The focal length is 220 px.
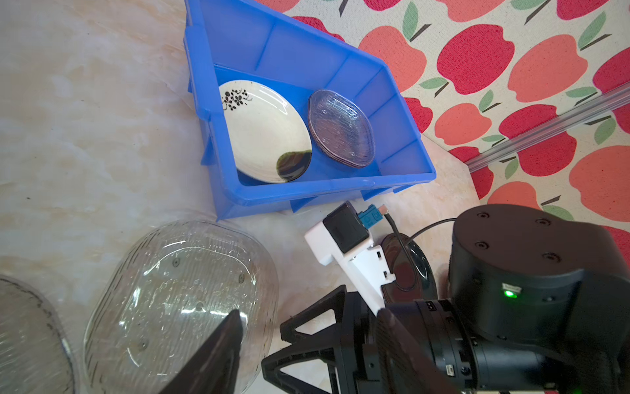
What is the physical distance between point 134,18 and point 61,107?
0.15m

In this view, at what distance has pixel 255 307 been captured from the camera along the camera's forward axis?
23.9 cm

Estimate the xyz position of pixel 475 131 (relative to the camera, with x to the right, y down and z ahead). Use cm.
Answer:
(53.5, -18.7, 71.4)

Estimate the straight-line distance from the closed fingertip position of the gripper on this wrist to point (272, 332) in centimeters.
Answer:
17.6

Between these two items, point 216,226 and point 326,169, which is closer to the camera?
point 216,226

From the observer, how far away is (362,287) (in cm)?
16.5

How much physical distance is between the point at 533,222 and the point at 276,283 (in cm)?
23.2

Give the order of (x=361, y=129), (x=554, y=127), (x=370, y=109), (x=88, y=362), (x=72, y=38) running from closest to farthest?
(x=88, y=362)
(x=72, y=38)
(x=361, y=129)
(x=370, y=109)
(x=554, y=127)

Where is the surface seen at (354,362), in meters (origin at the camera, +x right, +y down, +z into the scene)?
(0.029, 0.106, 0.148)

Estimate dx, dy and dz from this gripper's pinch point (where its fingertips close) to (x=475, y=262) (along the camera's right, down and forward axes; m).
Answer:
(0.091, -0.015, 0.027)

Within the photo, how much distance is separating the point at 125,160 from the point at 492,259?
0.31 m

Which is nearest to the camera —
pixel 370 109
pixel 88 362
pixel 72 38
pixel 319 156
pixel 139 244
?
pixel 88 362

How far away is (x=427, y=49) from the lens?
20.20 inches

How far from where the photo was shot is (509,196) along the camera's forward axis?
71.8 centimetres

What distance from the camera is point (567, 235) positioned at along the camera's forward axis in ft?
0.39

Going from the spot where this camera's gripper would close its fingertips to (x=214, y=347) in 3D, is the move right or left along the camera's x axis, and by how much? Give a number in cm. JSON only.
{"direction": "left", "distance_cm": 3.0}

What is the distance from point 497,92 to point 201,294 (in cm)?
80.6

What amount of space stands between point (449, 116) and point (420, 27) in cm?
29.0

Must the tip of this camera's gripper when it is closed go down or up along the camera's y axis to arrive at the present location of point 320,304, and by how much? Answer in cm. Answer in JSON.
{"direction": "down", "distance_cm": 5.3}

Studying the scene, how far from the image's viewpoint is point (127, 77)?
25.3 cm

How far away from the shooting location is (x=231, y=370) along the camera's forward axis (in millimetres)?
82

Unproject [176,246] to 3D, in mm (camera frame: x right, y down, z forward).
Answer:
(-134, 49, 220)

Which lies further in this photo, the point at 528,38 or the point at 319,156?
the point at 528,38

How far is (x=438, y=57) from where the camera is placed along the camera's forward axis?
0.53 meters

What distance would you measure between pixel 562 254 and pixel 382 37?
0.52m

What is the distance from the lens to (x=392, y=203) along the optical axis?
17.81 inches

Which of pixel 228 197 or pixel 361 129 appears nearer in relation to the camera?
pixel 228 197
